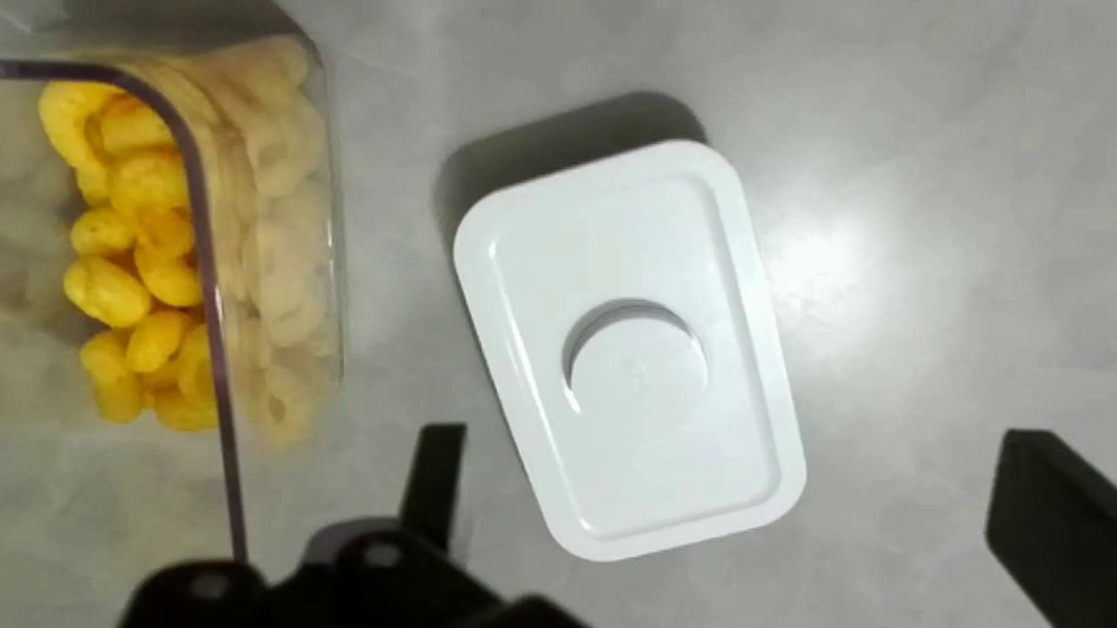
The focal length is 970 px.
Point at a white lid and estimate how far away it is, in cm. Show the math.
Position in the image: (612, 275)
Opposite edges: (499, 392), (773, 317)
Size in the image = √((773 - 499)² + (392 - 317)²) = 284 px
Real size ≈ 11.5 cm
Distance from the camera = focal length · real size / size in the image = 970 · 11.5 / 284 = 39.3 cm
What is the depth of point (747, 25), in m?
0.344
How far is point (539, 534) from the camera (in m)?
0.434
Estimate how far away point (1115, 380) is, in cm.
40.1
